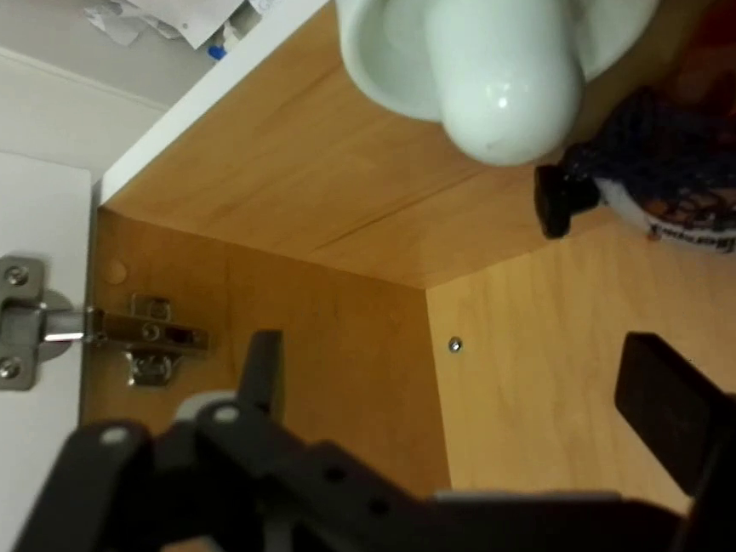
Assess if the surface at (375, 162) is at a larger distance from the camera than the surface at (2, 458). Answer: yes
Out of the cupboard near (328, 205) and the surface at (50, 158), which one is the farther away? Answer: the surface at (50, 158)
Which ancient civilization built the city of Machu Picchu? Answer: The Inca
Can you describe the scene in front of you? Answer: I'm looking into a wood-lined cabinet with a white door held by a hinge on the left. A glossy, pale rounded object is near the top, and a dark mesh bag with something inside is at the upper right. My dark gripper shows along the bottom of the view.
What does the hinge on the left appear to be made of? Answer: The hinge appears to be made of shiny metal.
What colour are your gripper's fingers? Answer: Black
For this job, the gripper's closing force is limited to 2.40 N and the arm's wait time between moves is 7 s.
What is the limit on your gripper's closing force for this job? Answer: My gripper's closing force is limited to 2.40 N.
